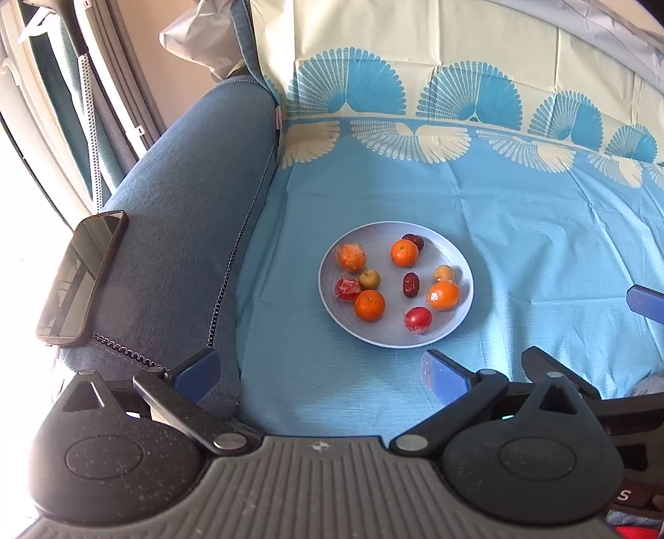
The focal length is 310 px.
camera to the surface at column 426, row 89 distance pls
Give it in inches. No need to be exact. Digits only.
22
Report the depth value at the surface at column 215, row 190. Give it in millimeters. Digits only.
385
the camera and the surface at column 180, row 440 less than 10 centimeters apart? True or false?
true
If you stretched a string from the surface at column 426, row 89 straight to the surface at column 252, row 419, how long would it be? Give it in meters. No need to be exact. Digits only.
0.70
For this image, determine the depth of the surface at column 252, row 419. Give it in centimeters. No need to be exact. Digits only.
31
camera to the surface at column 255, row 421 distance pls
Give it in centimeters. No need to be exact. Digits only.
31
